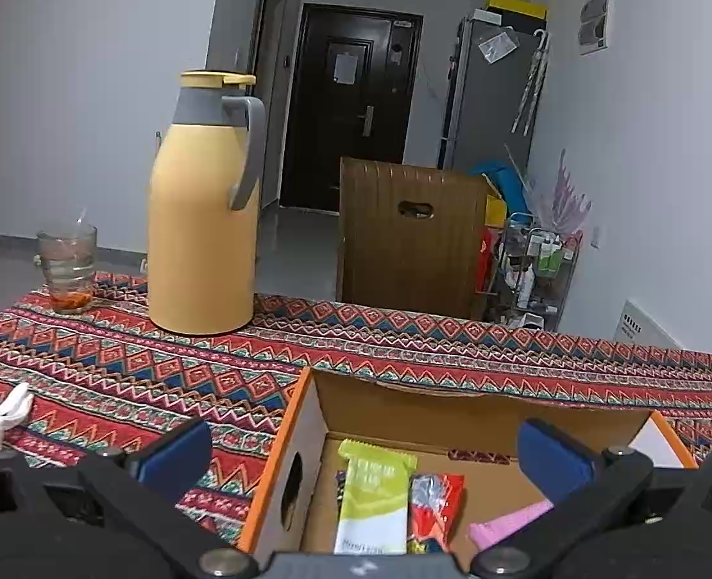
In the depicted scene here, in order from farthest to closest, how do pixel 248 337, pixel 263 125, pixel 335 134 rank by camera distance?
pixel 335 134 > pixel 248 337 > pixel 263 125

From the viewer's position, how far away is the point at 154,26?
231.4 cm

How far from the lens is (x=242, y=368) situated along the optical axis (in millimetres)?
508

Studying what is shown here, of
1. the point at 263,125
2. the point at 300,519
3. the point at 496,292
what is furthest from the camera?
the point at 496,292

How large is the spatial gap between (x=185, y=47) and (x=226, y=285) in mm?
2411

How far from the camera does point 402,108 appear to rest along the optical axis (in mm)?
4537

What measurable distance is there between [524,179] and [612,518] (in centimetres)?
314.1

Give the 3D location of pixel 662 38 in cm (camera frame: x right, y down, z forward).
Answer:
(110.1, -92.0, 129.9)

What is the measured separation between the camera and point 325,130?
465.2 cm

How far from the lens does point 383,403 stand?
15.67 inches

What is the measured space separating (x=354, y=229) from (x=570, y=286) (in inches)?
52.90

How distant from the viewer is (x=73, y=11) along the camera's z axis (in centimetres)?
225.1

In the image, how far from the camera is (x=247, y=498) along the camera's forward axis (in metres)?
0.332

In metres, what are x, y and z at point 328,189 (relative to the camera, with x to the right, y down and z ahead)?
(-0.280, -1.021, 4.843)

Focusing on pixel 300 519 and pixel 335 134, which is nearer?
pixel 300 519

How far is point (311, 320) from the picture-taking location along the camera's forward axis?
64.2 centimetres

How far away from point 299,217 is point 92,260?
398.7 cm

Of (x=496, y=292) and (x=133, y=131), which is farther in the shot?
(x=133, y=131)

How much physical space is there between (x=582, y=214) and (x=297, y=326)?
1804 mm

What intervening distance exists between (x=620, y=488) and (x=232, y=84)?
53.1 cm

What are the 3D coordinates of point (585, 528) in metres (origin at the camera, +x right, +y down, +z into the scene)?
(0.038, 0.039, 0.065)

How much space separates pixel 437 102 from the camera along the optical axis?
446.9cm

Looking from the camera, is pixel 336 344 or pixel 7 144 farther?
pixel 7 144
